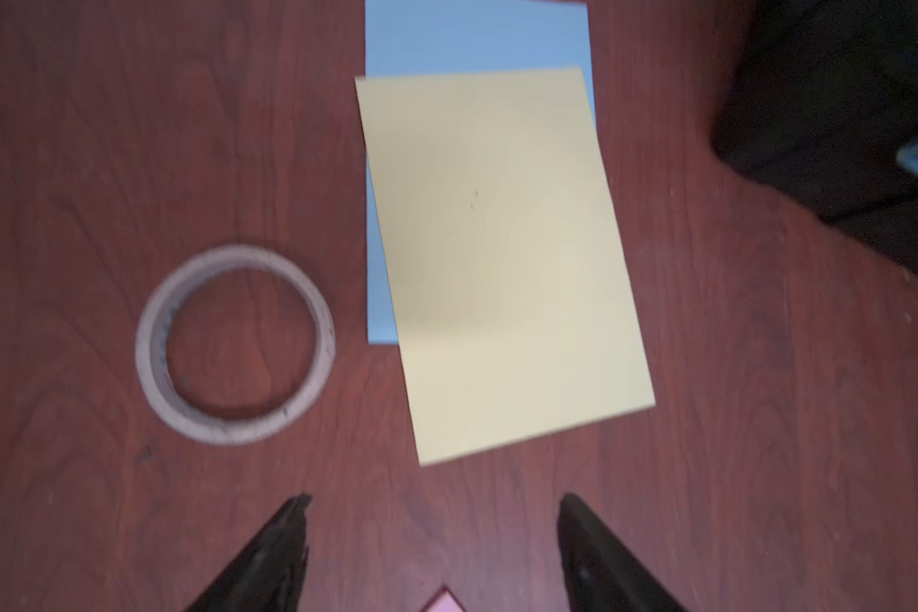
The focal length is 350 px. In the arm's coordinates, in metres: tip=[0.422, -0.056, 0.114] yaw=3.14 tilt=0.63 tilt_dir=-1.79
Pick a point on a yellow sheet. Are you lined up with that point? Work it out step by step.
Yellow sheet: pixel (501, 267)
Where the gripper would land if it went straight down: (408, 432)
Gap right in the image: about 0.056 m
Gap up in the image: about 0.088 m
Image right, in the arm's axes = (cos(yaw), sin(yaw)) = (cos(3.14), sin(3.14)) = (-1.000, 0.002)
Image up, in the arm's axes = (-sin(yaw), cos(yaw)) = (-0.002, -1.000)
Move = gap right * image right + gap up * image up = 0.056 * (-1.000, 0.002) + 0.088 * (-0.002, -1.000) = (-0.056, -0.088) m
Target = tip + move = (0.422, -0.056) + (-0.056, -0.088) = (0.366, -0.144) m
Length of the move = sqrt((-0.056)^2 + (-0.088)^2) = 0.104 m
Lined up (within 0.02 m)? 0.104 >= 0.02, so no
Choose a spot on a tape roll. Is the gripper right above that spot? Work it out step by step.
Tape roll: pixel (234, 343)
Where the gripper would land if it went straight down: (408, 432)
Gap right in the image: about -0.093 m
Gap up in the image: about 0.046 m
Image right, in the arm's axes = (cos(yaw), sin(yaw)) = (cos(3.14), sin(3.14)) = (-1.000, 0.002)
Image up, in the arm's axes = (-sin(yaw), cos(yaw)) = (-0.002, -1.000)
Move = gap right * image right + gap up * image up = -0.093 * (-1.000, 0.002) + 0.046 * (-0.002, -1.000) = (0.093, -0.046) m
Target = tip + move = (0.422, -0.056) + (0.093, -0.046) = (0.515, -0.102) m
Length of the move = sqrt(0.093^2 + (-0.046)^2) = 0.104 m
Lined up (within 0.02 m)? 0.104 >= 0.02, so no
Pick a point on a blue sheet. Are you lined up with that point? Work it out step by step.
Blue sheet: pixel (472, 32)
Where the gripper would land if it went straight down: (408, 432)
Gap right in the image: about 0.042 m
Gap up in the image: about 0.235 m
Image right, in the arm's axes = (cos(yaw), sin(yaw)) = (cos(3.14), sin(3.14)) = (-1.000, 0.002)
Image up, in the arm's axes = (-sin(yaw), cos(yaw)) = (-0.002, -1.000)
Move = gap right * image right + gap up * image up = 0.042 * (-1.000, 0.002) + 0.235 * (-0.002, -1.000) = (-0.042, -0.235) m
Target = tip + move = (0.422, -0.056) + (-0.042, -0.235) = (0.380, -0.291) m
Length of the move = sqrt((-0.042)^2 + (-0.235)^2) = 0.239 m
Lined up (within 0.02 m)? 0.239 >= 0.02, so no
